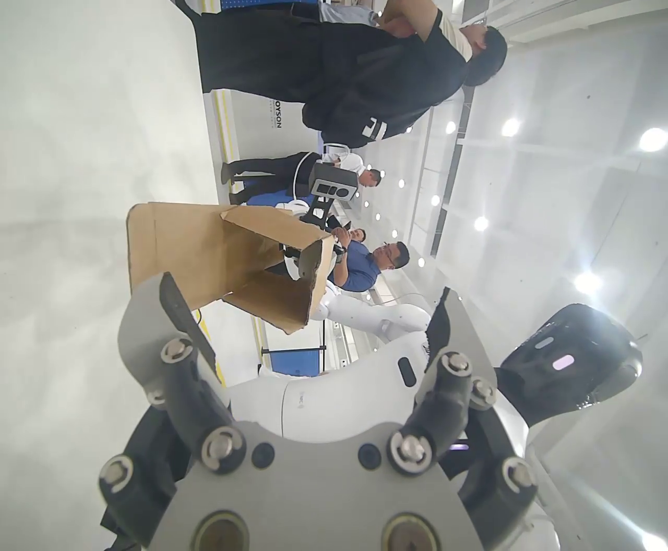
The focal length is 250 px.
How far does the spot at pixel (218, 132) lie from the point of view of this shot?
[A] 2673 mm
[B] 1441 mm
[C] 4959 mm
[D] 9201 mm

A

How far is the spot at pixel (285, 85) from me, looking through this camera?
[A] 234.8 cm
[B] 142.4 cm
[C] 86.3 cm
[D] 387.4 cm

C

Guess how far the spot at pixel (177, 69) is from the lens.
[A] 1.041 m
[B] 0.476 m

B

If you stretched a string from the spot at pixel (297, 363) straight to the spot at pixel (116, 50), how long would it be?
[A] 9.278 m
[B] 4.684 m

B

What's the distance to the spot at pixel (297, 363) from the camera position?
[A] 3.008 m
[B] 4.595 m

B

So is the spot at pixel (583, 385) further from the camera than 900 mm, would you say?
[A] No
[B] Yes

A

